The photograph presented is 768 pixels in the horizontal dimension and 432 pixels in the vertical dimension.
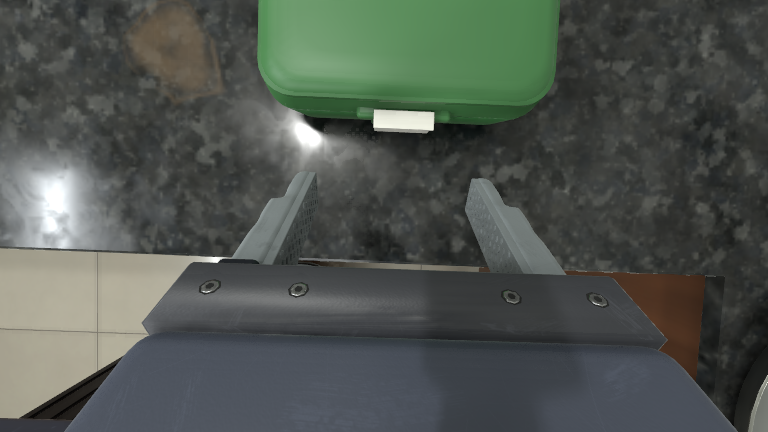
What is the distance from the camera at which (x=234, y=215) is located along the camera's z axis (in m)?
0.28

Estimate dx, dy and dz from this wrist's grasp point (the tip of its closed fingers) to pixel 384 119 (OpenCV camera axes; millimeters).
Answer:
(-5, -56, 54)

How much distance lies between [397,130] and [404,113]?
1.04 inches

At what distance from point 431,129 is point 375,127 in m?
0.04

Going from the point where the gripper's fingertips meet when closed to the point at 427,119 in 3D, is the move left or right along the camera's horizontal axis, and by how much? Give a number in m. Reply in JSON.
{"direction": "right", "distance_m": 0.026}

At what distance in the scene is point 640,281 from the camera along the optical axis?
1.388 feet

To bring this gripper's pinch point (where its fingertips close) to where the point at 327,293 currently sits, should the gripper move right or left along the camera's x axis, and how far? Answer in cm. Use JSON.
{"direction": "left", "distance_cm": 1.8}

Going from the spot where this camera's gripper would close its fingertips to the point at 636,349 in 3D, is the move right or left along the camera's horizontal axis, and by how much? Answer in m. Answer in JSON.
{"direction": "right", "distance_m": 0.046}

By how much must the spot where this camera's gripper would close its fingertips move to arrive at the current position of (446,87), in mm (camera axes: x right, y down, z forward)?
(37, -73, 39)

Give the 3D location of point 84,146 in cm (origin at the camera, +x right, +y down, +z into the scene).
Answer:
(-27.2, -6.3, 27.3)

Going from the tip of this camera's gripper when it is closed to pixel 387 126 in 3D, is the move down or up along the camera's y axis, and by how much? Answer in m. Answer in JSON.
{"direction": "up", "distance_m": 0.051}

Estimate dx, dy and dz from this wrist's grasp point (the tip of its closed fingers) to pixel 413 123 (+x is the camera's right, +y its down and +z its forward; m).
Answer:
(0.016, -0.054, 0.054)

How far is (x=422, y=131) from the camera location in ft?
0.80

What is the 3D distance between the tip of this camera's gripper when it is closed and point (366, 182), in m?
0.12

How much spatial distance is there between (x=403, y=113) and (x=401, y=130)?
2.6cm

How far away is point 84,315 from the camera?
1.13m

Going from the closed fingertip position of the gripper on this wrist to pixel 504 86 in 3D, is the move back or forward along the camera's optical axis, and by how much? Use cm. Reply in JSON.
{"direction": "forward", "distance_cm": 3.9}

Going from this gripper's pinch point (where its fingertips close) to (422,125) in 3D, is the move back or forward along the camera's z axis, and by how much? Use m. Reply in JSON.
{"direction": "forward", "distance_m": 0.055}

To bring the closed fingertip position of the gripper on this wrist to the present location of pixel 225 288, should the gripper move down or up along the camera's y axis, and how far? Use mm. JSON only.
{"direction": "down", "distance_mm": 30}

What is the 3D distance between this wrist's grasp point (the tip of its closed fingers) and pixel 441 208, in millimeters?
126
